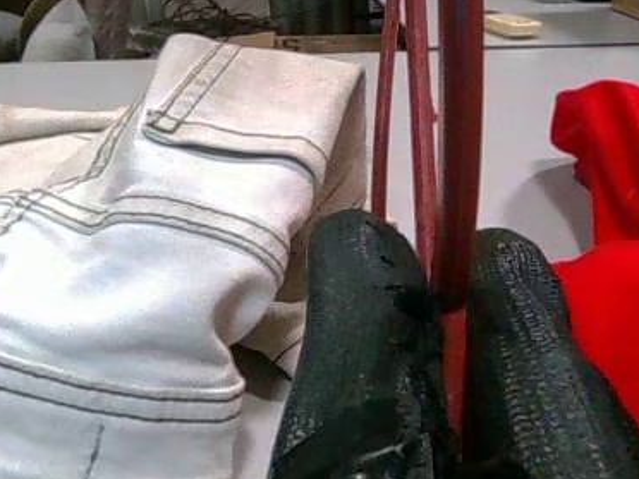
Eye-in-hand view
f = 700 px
Question: Estimate the camera's range to the point at column 198, row 95. Roughly is fine.
Answer: About 25 centimetres

Question: Estimate the camera's range to the point at column 486, row 354. Roughly is fine.
Answer: About 7 centimetres

Question: Estimate the camera's range to the point at column 67, row 466. Roughly is fine.
Answer: About 19 centimetres

